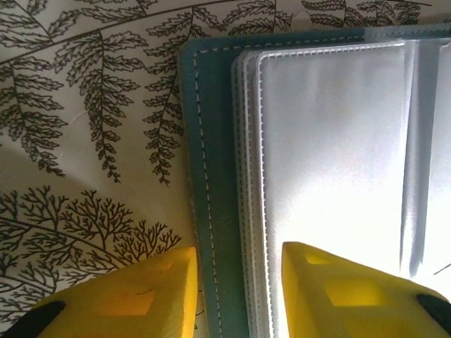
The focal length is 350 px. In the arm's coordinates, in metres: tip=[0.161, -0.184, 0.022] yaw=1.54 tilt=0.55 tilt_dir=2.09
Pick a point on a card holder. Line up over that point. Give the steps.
Card holder: pixel (375, 147)
Going straight down, the gripper lands at: (233, 254)
Gap right in the picture ≈ 0.048 m
Gap up in the picture ≈ 0.026 m
Picture right, in the arm's axes = (cos(yaw), sin(yaw)) = (cos(1.54), sin(1.54)) = (0.031, 1.000)
Picture up, in the arm's axes = (-sin(yaw), cos(yaw)) = (-1.000, 0.031)
Move = gap right × picture right + gap up × picture up = 0.048 × (0.031, 1.000) + 0.026 × (-1.000, 0.031) = (-0.025, 0.049) m
Goal = tip + move = (0.161, -0.184) + (-0.025, 0.049) = (0.136, -0.135) m
Length of the move = √((-0.025)² + 0.049²) = 0.055 m
Lined up before the move (within 0.02 m)? 0.055 ≥ 0.02, so no
